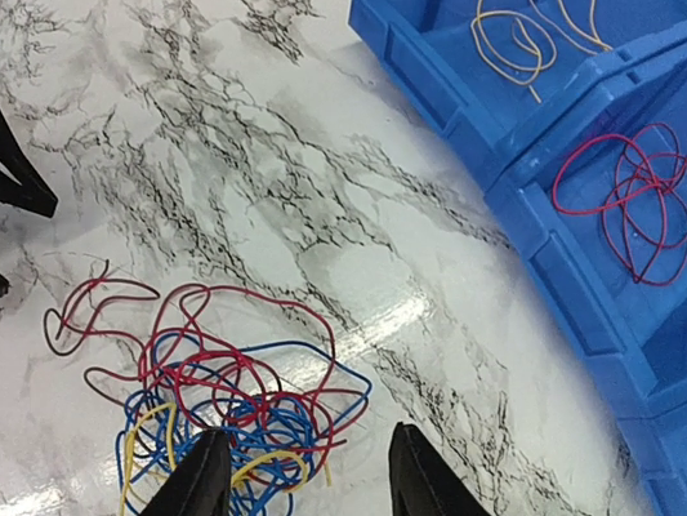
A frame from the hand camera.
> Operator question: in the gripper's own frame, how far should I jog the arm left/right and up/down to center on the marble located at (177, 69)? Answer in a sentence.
In the end effector's frame, pointing the fingers straight at the marble located at (177, 69) calls for a shift of 9.4 centimeters left and 5.7 centimeters up.
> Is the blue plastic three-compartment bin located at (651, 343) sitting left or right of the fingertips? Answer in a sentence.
Compared with the jaws, the blue plastic three-compartment bin located at (651, 343) is off to the right.
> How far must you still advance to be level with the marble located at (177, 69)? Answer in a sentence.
Along the gripper's pointing direction, the marble located at (177, 69) lies ahead of the fingertips by 25.8 centimeters.
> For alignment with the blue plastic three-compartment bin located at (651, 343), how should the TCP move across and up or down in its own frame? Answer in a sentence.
The sideways and vertical offset from the gripper's axis to the blue plastic three-compartment bin located at (651, 343) is 21.8 centimeters right and 7.6 centimeters down.
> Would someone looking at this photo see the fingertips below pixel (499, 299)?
Yes.
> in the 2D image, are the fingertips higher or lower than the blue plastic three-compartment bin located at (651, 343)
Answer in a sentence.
The fingertips are lower in the 2D image.
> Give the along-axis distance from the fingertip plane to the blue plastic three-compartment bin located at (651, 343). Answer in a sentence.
In the gripper's forward direction, the gap from the tips to the blue plastic three-compartment bin located at (651, 343) measures 10.0 centimeters.
